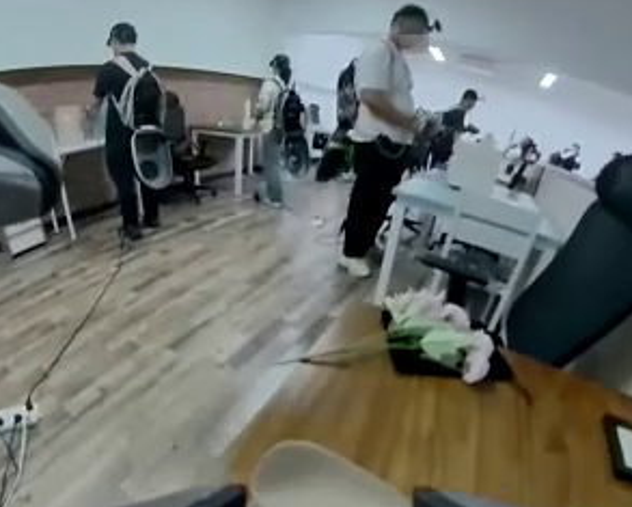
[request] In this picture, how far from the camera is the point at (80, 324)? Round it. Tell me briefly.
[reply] Looks like 5 ft.
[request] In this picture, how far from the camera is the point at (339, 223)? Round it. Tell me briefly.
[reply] Looks like 11 ft.
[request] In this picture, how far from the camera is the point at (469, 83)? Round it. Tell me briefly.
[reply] Looks like 13 ft.
